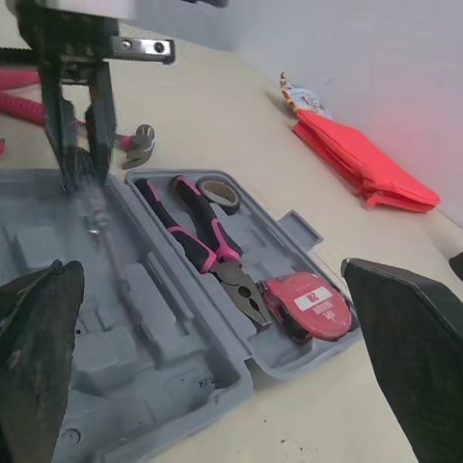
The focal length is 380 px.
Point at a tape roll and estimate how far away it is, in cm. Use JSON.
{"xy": [217, 193], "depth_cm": 34.6}
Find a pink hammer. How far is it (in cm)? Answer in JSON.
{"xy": [4, 100], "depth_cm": 33.0}
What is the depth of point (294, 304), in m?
0.257
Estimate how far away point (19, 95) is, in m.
0.365
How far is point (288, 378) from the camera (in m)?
0.211
